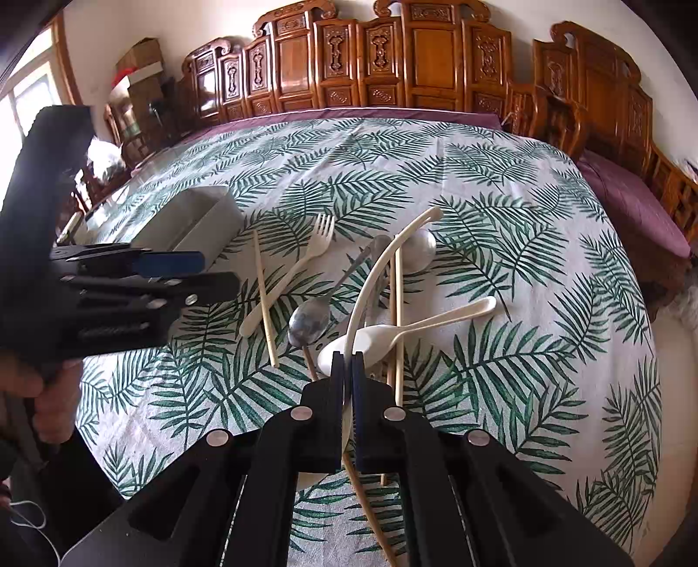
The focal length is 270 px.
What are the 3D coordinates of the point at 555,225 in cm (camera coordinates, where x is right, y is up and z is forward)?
(27.1, 8.0, 27.0)

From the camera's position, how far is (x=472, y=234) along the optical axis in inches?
10.69

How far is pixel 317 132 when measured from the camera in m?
0.544

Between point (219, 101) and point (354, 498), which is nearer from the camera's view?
point (354, 498)

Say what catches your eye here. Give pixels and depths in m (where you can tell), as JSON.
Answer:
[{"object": "cream ladle", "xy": [375, 271]}, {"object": "leaf-print tablecloth", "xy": [502, 183], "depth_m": 0.335}]

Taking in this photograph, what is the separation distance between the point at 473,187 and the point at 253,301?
0.317 metres

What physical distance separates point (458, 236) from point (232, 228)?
0.269 metres

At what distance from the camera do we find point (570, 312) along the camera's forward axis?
19.2 cm

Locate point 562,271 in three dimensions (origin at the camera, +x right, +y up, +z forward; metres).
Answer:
(0.231, 0.016, 0.224)

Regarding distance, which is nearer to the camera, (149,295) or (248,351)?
(149,295)

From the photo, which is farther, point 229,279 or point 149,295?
point 229,279

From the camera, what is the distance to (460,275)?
0.776 feet

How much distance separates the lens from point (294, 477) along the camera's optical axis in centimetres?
5.9

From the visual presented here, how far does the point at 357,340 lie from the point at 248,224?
0.236 metres

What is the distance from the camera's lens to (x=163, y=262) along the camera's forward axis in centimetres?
15.8

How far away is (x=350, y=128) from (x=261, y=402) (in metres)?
0.572

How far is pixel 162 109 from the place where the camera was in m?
1.224

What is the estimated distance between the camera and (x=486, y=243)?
26.0 cm
